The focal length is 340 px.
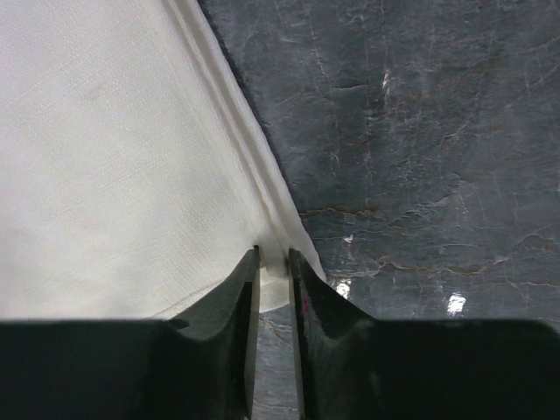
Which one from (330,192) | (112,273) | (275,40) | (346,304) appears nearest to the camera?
(346,304)

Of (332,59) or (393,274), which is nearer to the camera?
(332,59)

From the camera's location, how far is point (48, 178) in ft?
0.50

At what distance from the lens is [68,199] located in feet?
0.51

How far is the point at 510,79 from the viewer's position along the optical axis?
0.11 metres

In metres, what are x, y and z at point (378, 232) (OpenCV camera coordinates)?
(0.042, 0.009, 0.143)

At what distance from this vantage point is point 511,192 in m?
0.13

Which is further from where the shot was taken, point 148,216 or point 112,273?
point 112,273

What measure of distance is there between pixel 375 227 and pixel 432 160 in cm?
3.4

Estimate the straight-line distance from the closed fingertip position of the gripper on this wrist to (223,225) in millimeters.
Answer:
27

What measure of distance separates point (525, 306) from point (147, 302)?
18.2 centimetres

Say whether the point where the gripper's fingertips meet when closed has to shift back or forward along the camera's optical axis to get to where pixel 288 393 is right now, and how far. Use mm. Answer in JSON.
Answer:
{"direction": "forward", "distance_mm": 56}

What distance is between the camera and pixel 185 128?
131 millimetres

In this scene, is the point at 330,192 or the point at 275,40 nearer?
the point at 275,40

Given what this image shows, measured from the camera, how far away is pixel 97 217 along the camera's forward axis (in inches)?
6.22

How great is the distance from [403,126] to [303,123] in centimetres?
3.6

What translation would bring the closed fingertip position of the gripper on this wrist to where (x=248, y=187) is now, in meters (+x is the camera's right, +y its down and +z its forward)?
(-0.010, -0.030, -0.008)

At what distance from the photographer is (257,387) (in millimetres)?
207

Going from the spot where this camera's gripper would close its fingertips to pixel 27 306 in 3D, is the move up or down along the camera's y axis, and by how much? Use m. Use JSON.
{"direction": "down", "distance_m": 0.035}

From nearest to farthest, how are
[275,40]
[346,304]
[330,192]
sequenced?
[346,304]
[275,40]
[330,192]

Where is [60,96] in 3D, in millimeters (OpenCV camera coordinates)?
(-85, -45, 132)

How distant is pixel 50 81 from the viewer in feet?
0.43

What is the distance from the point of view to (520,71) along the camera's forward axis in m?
0.11

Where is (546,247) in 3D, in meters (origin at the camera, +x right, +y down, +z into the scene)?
(0.107, 0.015, 0.135)

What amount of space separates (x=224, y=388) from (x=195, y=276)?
113 mm

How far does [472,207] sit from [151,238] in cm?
13.8

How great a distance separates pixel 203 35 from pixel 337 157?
64 millimetres
